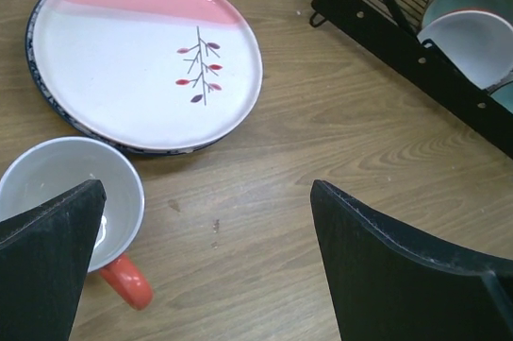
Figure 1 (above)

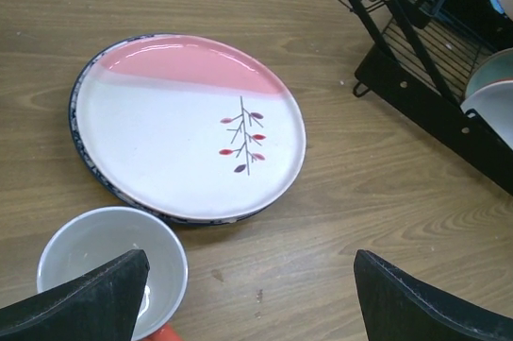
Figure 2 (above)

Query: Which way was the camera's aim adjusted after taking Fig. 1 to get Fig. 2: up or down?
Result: up
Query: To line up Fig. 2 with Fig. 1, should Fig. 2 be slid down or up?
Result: up
